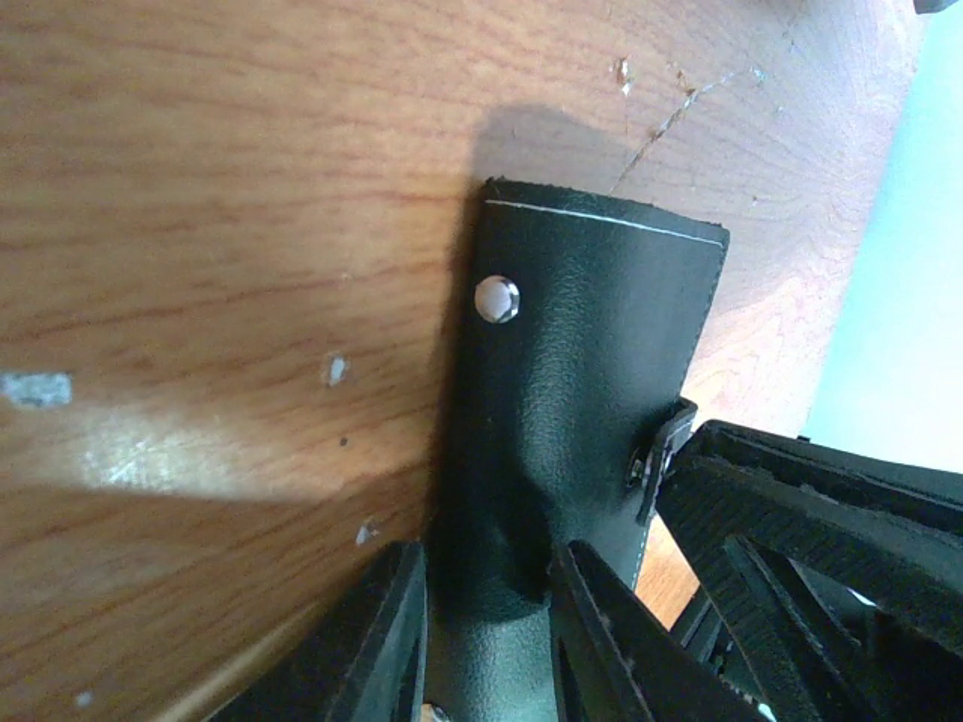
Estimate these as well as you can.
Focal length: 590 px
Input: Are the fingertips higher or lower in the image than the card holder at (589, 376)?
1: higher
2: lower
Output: 2
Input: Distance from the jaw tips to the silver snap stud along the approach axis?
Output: 0.6 cm
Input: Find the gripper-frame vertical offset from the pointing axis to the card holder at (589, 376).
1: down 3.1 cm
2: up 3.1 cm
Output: 2
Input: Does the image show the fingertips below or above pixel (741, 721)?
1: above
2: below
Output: 1
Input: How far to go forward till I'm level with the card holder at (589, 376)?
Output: 1.1 cm
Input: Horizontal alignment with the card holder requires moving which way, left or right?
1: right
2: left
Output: 1
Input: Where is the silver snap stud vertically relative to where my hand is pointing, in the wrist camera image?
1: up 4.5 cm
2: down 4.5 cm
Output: 1
